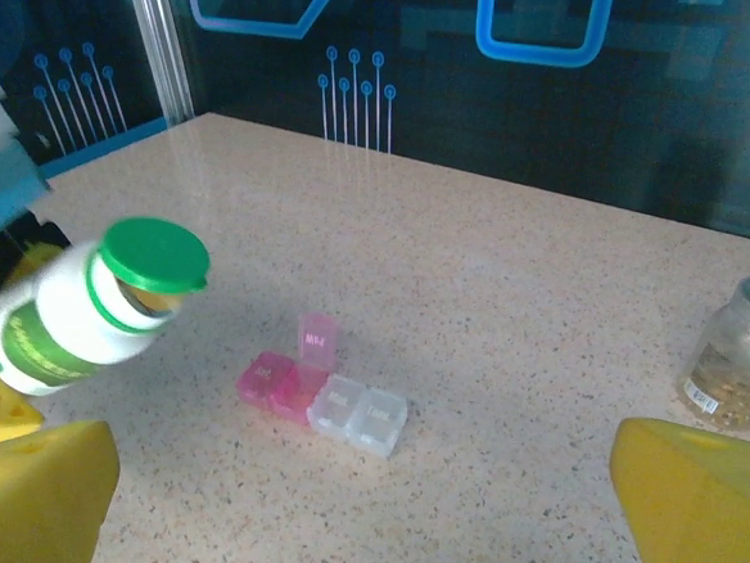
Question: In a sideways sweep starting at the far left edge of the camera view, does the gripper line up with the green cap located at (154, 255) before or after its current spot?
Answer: Before

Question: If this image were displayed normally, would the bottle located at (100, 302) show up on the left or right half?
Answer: Left

